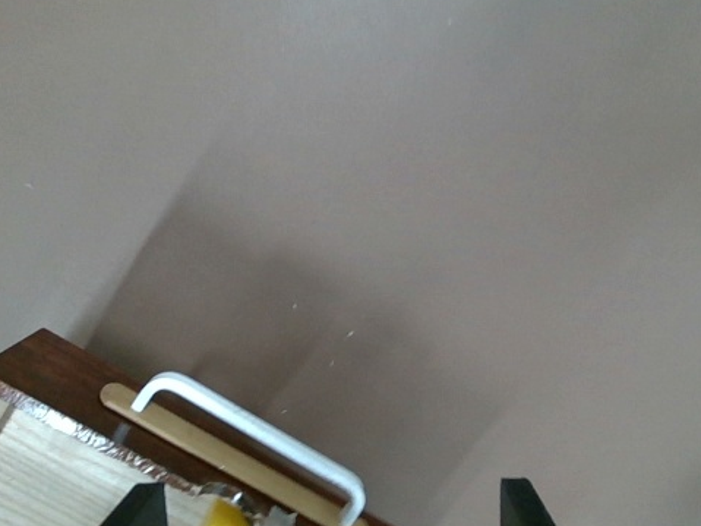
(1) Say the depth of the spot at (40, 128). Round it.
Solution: about 46 centimeters
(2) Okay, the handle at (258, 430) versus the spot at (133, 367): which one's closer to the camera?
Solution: the handle at (258, 430)
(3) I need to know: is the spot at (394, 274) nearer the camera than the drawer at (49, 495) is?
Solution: no
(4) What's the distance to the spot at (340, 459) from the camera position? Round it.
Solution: about 53 centimeters
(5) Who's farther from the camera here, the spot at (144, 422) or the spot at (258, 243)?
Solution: the spot at (258, 243)
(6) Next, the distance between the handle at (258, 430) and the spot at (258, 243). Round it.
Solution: about 17 centimeters
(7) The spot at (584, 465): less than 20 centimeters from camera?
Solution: no
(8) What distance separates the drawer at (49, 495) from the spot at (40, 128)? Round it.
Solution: about 28 centimeters
